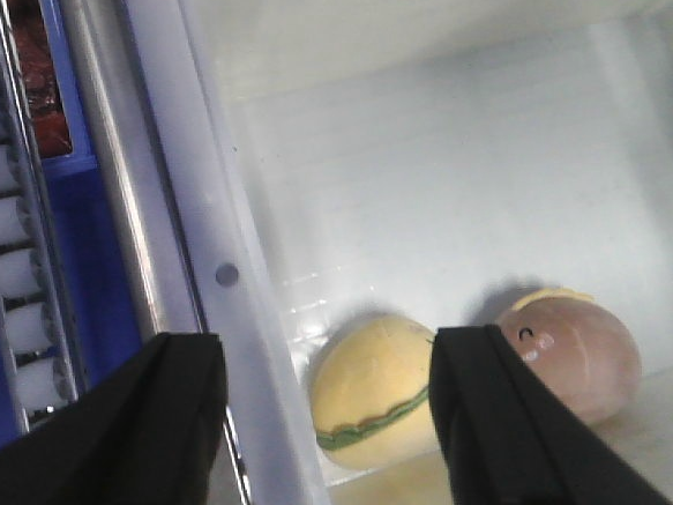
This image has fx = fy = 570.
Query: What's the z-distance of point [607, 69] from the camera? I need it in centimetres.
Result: Point [607, 69] sits about 42.3 centimetres away.
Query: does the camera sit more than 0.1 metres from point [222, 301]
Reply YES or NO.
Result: YES
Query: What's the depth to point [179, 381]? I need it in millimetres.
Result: The camera is 95 millimetres from point [179, 381].
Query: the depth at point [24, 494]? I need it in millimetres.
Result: The depth is 64 millimetres.
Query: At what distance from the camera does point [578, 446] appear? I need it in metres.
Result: Estimated at 0.078 metres.
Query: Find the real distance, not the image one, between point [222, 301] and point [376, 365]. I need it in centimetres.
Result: Looks like 13.9 centimetres.
